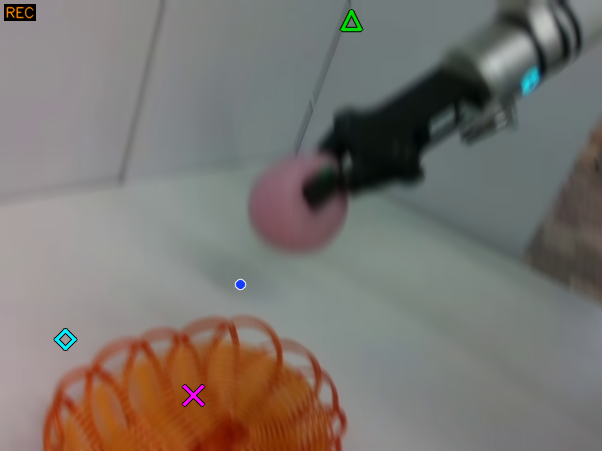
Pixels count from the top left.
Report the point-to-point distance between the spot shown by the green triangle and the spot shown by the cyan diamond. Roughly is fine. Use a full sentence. In the real scene, the spot shown by the green triangle and the spot shown by the cyan diamond are separated by 65 centimetres, point to point.
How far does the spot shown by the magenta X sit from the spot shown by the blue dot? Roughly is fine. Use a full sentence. A string stretched from the spot shown by the blue dot to the spot shown by the magenta X would measure 18 centimetres.
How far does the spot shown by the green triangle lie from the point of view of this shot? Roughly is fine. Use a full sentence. Along the camera's viewing axis, the spot shown by the green triangle is 84 centimetres out.
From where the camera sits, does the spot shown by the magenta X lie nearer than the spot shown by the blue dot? Yes.
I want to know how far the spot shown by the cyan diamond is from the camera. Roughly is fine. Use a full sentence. The spot shown by the cyan diamond sits 36 centimetres from the camera.
